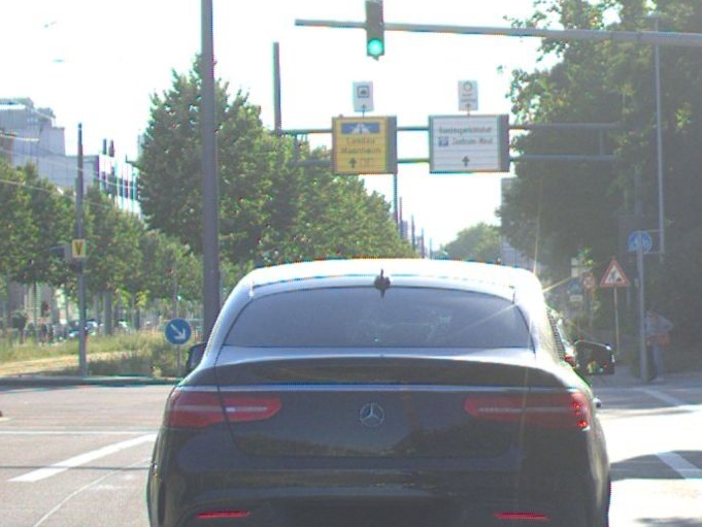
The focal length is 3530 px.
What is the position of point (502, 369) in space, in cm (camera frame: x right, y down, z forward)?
(62, 44, 1452)

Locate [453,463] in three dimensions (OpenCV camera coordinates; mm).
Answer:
(411, 800, 14244)

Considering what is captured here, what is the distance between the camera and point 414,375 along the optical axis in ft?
46.7

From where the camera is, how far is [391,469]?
562 inches

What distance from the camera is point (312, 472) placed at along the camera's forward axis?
14242 millimetres

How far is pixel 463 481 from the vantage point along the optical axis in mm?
14267

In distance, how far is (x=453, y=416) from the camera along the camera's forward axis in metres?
14.3

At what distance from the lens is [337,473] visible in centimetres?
1439

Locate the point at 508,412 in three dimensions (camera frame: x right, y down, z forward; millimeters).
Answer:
(640, 598, 14320)

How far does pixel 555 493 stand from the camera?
14295 millimetres

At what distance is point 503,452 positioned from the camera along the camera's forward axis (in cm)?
1415

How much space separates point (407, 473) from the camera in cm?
1426
